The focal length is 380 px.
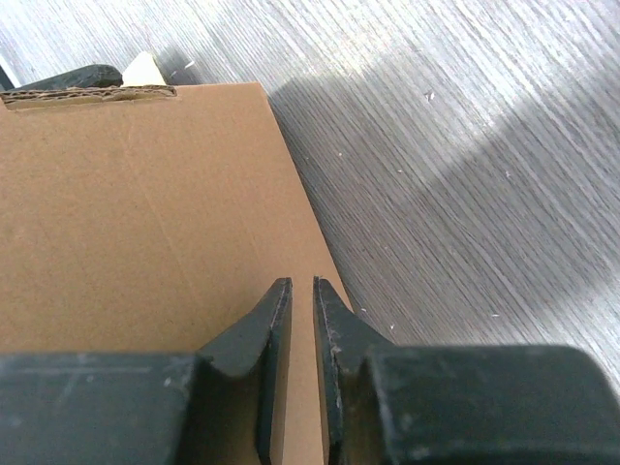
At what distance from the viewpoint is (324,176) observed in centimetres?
20.5

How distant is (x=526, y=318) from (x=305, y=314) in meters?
0.10

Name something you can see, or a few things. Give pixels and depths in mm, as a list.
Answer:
- brown panel (127, 212): 106 mm

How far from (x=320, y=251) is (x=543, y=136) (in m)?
0.10

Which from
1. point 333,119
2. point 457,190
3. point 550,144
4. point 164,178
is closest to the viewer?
point 164,178

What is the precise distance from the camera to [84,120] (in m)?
0.10

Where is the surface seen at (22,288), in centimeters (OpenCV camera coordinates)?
(-6.3, 1.1, 8.4)

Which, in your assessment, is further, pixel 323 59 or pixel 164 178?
pixel 323 59

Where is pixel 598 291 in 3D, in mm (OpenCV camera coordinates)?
(115, 21, 147)

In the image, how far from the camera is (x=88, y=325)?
90 mm

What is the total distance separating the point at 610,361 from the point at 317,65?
0.597ft

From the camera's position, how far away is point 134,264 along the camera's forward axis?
0.10m

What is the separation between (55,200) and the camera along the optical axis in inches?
3.66

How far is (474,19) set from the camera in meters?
0.14

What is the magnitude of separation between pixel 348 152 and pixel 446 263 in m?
0.07

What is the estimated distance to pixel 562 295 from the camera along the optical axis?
0.16 m

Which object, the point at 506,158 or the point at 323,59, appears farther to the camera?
the point at 323,59

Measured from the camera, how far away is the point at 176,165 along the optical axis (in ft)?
0.41
